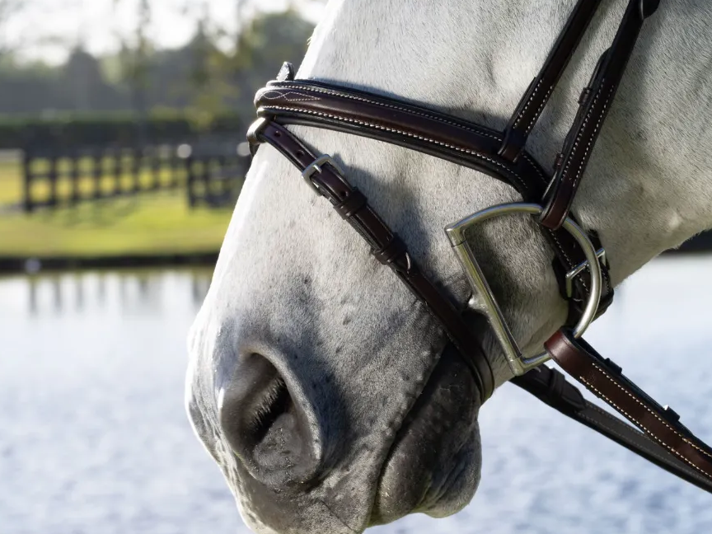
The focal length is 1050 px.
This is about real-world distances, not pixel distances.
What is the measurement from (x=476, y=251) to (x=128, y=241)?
1662cm

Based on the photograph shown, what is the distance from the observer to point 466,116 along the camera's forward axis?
123 centimetres

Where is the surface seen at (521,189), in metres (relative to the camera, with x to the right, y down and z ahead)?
(0.19, -0.09, 1.23)

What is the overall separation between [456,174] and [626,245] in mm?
258

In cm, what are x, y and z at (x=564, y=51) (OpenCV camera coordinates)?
(24, -24, 119)

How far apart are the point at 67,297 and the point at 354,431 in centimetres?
1257

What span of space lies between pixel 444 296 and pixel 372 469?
229 millimetres

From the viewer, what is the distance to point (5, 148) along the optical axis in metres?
41.5

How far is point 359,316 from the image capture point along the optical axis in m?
1.26

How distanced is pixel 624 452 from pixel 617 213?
5.26m

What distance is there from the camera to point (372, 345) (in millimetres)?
1268

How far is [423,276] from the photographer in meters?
1.25

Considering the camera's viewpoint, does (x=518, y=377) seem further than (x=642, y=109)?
Yes

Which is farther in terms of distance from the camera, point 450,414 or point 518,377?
point 518,377

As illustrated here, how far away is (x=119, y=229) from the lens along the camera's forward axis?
64.2ft

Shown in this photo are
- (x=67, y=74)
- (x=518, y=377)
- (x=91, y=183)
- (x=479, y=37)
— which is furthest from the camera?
(x=67, y=74)

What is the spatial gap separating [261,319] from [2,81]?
53.0 meters

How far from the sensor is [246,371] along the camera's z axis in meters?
1.26

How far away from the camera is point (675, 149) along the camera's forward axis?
4.10 feet

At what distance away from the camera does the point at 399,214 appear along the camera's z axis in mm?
1259

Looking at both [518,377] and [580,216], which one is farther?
[518,377]

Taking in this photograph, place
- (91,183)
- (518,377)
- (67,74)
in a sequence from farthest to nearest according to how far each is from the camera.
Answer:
(67,74) → (91,183) → (518,377)

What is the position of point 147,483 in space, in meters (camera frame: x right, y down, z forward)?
(-1.18, 1.23, 5.98)
